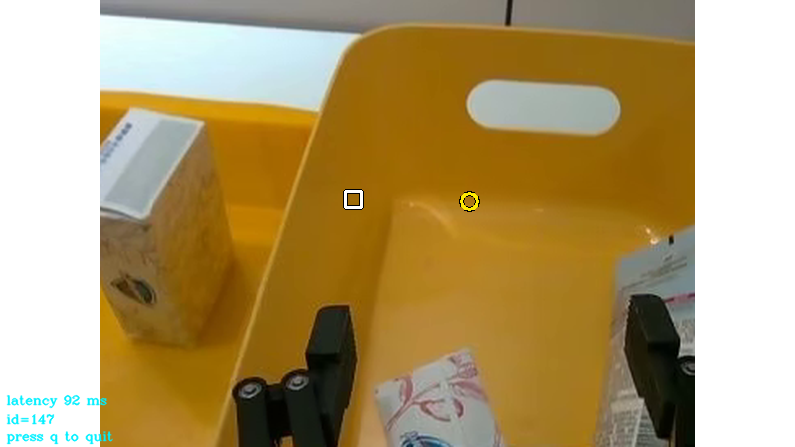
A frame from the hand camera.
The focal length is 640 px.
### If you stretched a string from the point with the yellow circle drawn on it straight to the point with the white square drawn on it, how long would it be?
9.4 cm

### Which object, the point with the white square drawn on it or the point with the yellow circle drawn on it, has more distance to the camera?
the point with the yellow circle drawn on it

